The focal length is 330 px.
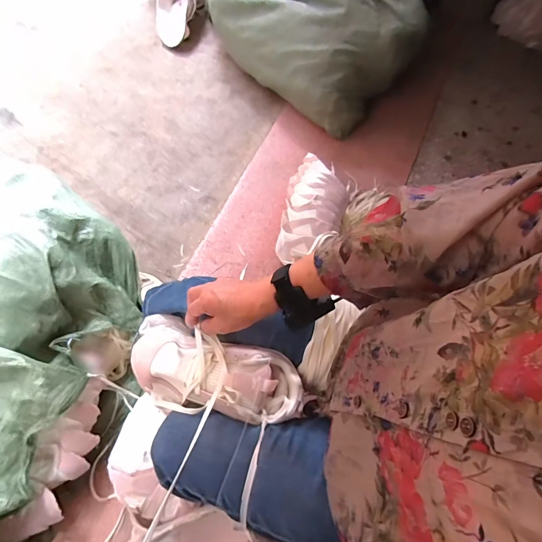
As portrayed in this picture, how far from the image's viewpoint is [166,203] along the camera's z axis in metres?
1.051

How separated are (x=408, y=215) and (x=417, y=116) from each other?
108.8cm

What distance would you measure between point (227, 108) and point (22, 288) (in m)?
0.903

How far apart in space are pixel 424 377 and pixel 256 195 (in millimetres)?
882

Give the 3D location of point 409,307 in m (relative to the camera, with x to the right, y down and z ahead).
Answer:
(0.180, 0.047, 0.426)

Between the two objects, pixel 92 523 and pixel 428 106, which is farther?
pixel 428 106

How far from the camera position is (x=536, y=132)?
4.025ft

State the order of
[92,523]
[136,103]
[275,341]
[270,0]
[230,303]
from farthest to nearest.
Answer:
[136,103] → [270,0] → [92,523] → [275,341] → [230,303]

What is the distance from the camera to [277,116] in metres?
1.186

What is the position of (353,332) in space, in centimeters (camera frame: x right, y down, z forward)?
(11.4, 8.4, 45.9)

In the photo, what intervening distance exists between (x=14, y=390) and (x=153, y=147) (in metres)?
0.786

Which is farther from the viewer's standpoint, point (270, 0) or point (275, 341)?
point (270, 0)

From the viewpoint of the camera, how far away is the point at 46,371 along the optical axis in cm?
65.8

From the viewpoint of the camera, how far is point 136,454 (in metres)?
0.724

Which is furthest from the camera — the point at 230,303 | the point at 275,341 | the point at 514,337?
the point at 275,341

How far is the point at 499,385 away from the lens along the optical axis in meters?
0.199

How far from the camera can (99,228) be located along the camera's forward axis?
2.611 ft

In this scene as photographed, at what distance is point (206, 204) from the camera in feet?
3.486

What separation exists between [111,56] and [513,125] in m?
1.588

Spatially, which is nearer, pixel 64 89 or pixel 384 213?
pixel 384 213

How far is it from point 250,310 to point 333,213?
1.823 ft

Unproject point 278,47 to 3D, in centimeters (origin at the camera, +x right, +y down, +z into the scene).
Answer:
(2.4, -70.0, 100.9)

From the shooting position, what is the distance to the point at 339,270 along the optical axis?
14.09 inches
